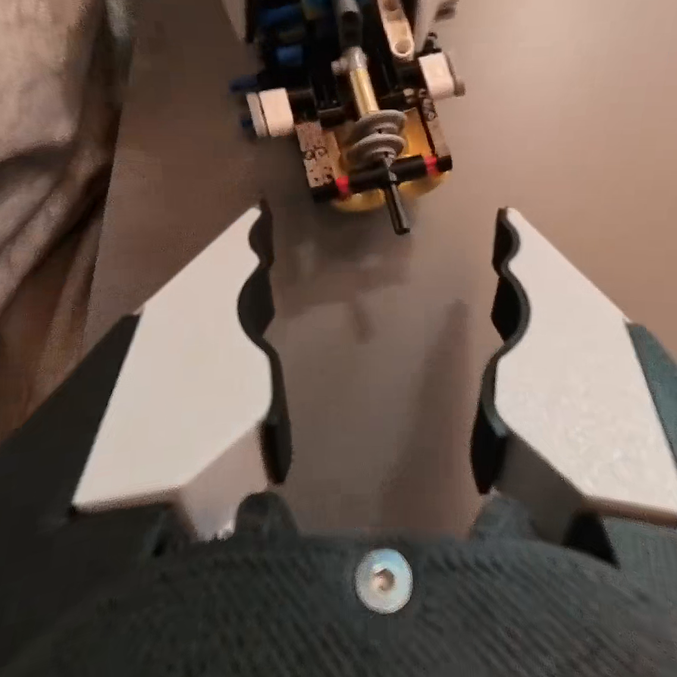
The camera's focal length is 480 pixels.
deeper object, the spot at pixel (x=215, y=174) vs the black axle at (x=396, y=200): The spot at pixel (x=215, y=174).
deeper object, the spot at pixel (x=326, y=68) vs the spot at pixel (x=207, y=135): The spot at pixel (x=207, y=135).
deeper object, the spot at pixel (x=74, y=75) vs the spot at pixel (x=63, y=347): The spot at pixel (x=63, y=347).
deeper object, the spot at pixel (x=138, y=457) vs the spot at pixel (x=297, y=176): The spot at pixel (x=297, y=176).
distance between the black axle at (x=396, y=200) and the spot at pixel (x=63, y=347): 149 mm.
3D distance between the spot at pixel (x=207, y=135) and the spot at pixel (x=297, y=176): 40 mm.
